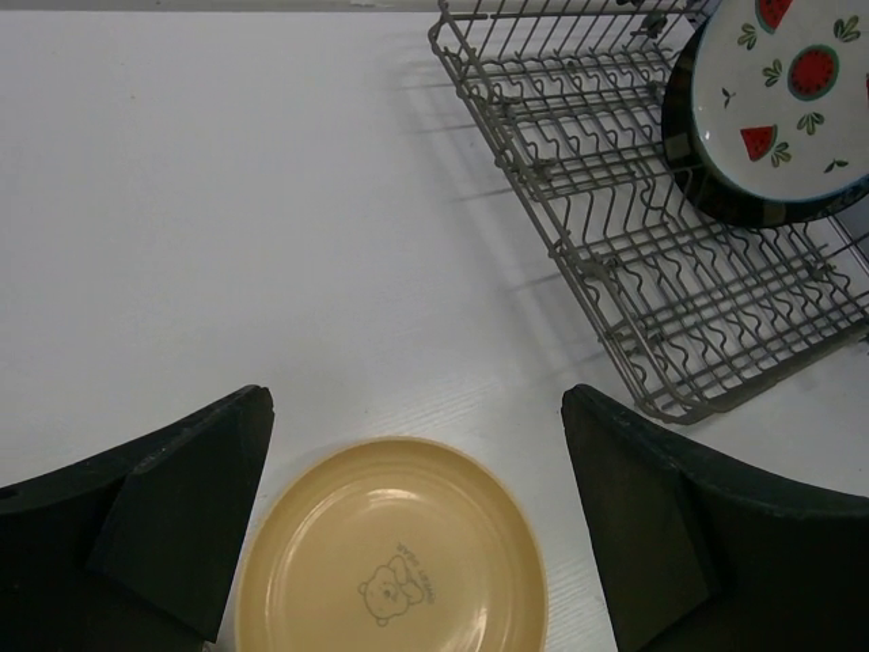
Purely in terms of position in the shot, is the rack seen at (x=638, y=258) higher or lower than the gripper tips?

higher

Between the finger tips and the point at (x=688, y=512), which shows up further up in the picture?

the finger tips

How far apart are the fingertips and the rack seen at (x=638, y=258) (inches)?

17.5 in

